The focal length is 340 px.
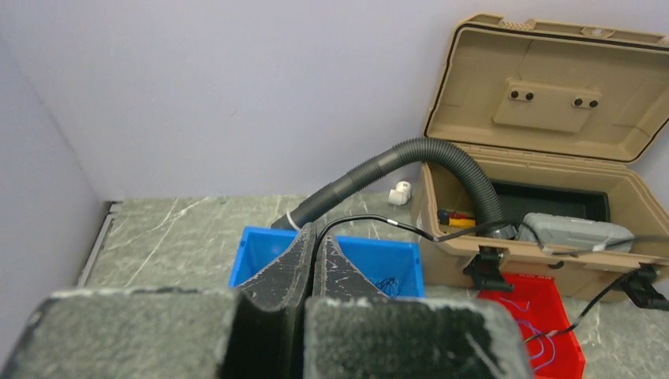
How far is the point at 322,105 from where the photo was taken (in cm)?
64.9

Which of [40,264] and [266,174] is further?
[266,174]

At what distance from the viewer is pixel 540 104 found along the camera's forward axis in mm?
636

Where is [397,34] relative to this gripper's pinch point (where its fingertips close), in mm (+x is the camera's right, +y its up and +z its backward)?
(113, 281, -420)

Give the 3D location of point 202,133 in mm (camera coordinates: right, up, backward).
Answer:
(-257, 113, -665)

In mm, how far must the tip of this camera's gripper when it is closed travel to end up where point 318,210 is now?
513

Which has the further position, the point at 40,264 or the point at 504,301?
the point at 504,301

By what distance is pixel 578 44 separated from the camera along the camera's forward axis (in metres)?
0.568

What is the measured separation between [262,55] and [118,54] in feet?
0.747

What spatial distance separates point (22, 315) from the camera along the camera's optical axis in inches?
20.29

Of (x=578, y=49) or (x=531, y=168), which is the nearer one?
(x=578, y=49)

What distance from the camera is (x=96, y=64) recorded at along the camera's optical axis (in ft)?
1.800

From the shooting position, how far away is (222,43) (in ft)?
1.799

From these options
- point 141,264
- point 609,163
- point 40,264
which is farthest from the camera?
point 609,163

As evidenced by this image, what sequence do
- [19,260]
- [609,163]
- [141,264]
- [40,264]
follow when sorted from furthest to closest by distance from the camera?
1. [609,163]
2. [141,264]
3. [40,264]
4. [19,260]

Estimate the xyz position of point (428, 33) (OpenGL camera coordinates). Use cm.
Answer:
(16.1, 26.7, -57.3)

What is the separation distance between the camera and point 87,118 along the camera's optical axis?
2.013 ft

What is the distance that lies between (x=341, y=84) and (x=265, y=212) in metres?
0.323

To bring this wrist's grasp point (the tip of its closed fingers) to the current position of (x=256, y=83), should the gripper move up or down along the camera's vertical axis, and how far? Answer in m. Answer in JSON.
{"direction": "up", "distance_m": 0.210}

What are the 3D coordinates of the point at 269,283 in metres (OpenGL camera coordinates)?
(-0.016, -0.022, -0.083)

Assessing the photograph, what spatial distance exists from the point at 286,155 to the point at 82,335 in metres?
0.701

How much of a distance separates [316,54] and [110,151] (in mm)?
450

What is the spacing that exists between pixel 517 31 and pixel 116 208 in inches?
33.44

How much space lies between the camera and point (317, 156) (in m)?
0.736

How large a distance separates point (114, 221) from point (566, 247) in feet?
2.775

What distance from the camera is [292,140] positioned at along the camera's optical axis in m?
0.700

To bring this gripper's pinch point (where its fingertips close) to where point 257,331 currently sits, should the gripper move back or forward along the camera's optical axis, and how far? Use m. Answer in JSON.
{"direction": "back", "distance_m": 0.105}
